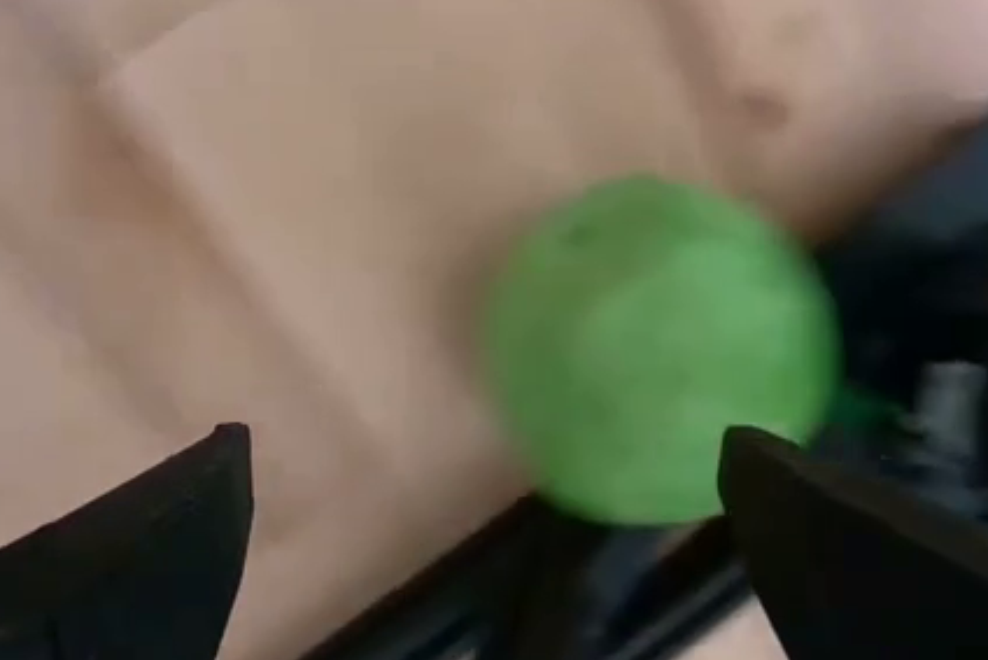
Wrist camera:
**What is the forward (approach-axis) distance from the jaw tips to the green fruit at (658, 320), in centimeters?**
4.9cm

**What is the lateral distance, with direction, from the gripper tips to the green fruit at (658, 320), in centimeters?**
Right by 3.6cm

